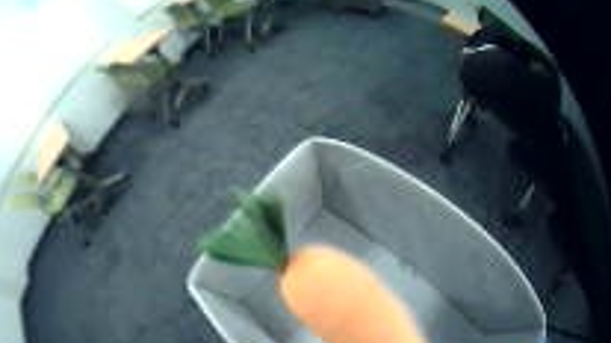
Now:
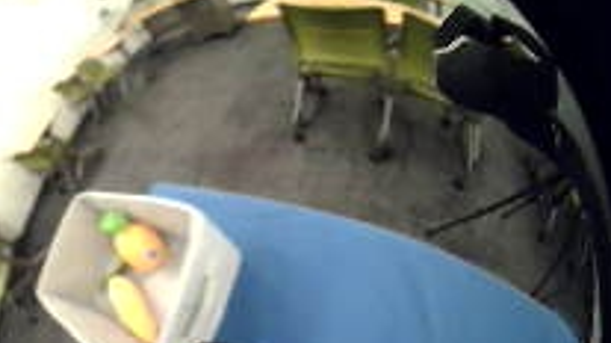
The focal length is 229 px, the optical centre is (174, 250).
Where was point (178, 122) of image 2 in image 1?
[305, 85]
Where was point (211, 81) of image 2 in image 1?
[351, 54]
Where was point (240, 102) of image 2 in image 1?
[381, 92]
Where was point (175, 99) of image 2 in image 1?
[306, 58]
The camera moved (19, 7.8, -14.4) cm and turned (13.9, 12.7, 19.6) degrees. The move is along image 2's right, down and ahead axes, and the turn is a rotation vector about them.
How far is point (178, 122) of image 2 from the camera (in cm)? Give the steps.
Same point in image 1: (305, 85)
Lens distortion: too large to triangulate
Estimated depth ≈ 181.8 cm
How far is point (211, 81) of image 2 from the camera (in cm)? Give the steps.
Same point in image 1: (351, 54)
Lens distortion: too large to triangulate
Estimated depth ≈ 185.9 cm
